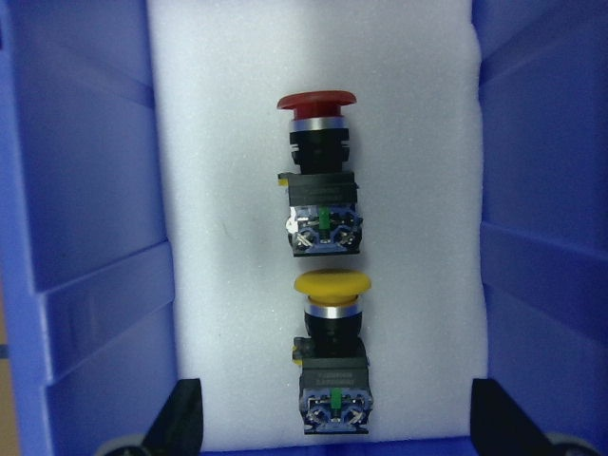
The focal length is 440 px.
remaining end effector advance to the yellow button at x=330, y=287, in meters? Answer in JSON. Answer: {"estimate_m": 0.059}
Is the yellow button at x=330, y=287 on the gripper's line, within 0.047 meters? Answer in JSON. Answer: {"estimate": true}
